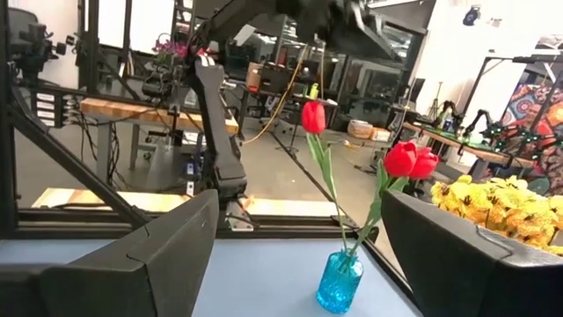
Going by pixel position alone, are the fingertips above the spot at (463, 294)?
yes
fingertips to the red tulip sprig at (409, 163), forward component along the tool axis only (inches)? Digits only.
8.1
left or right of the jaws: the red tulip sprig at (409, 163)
right
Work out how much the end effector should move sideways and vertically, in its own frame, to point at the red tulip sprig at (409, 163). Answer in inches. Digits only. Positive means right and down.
5.4, 2.6
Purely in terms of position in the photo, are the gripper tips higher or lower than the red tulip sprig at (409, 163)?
lower
